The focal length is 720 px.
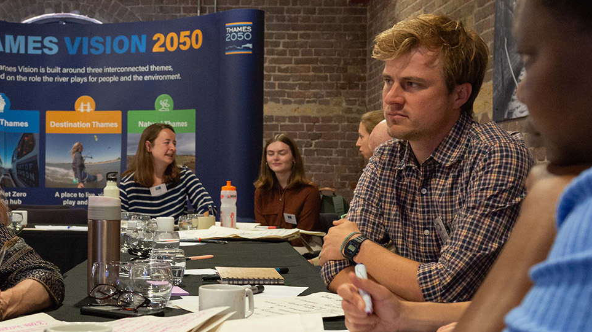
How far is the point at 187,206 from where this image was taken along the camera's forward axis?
479 cm

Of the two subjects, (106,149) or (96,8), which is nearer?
(106,149)

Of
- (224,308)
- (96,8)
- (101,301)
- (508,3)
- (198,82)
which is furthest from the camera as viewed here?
(96,8)

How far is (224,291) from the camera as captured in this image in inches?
56.9

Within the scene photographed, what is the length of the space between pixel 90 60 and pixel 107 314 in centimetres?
531

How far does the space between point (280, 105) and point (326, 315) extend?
6.88m

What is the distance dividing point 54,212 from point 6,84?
186cm

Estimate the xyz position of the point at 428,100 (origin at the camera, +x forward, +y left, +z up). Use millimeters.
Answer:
(1908, -331, 165)

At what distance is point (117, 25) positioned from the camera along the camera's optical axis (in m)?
6.39

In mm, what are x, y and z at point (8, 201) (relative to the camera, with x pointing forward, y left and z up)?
(6332, 2664, -328)

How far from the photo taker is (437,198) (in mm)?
1933

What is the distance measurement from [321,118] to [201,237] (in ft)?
16.2

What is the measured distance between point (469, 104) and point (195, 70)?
4485mm

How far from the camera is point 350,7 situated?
843 cm

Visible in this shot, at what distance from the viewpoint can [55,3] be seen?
796 centimetres

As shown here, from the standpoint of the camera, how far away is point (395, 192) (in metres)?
2.02

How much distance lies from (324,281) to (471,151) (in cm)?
53

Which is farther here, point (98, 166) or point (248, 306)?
point (98, 166)

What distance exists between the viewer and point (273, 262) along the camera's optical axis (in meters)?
2.62

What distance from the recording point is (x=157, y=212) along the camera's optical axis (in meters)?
4.72

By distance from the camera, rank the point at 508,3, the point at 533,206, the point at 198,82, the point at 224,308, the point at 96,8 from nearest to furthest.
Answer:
1. the point at 533,206
2. the point at 224,308
3. the point at 508,3
4. the point at 198,82
5. the point at 96,8

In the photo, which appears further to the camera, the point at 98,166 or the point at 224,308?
the point at 98,166

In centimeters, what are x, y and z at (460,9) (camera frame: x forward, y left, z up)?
(583, -124, 121)
